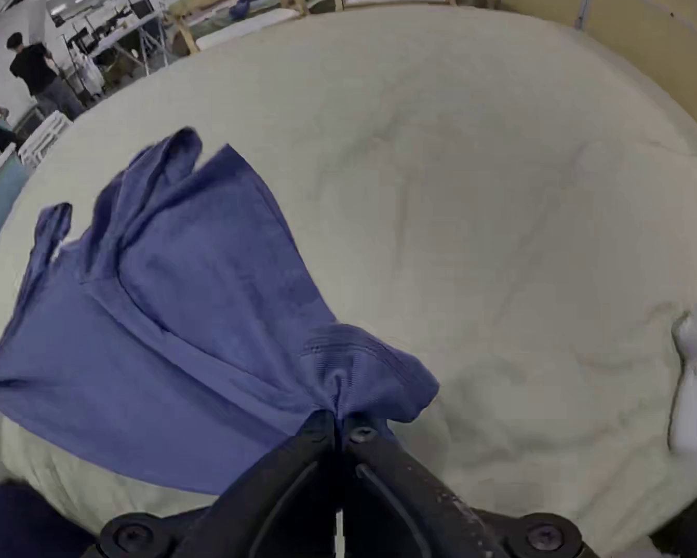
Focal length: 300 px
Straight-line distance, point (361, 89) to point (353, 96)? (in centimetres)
2.1 centimetres
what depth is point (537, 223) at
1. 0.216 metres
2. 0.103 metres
1
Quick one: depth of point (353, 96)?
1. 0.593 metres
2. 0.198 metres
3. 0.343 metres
3
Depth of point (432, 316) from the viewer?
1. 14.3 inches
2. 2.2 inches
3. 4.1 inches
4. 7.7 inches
4
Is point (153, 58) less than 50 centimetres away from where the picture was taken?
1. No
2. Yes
1
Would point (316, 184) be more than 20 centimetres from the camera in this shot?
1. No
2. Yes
2
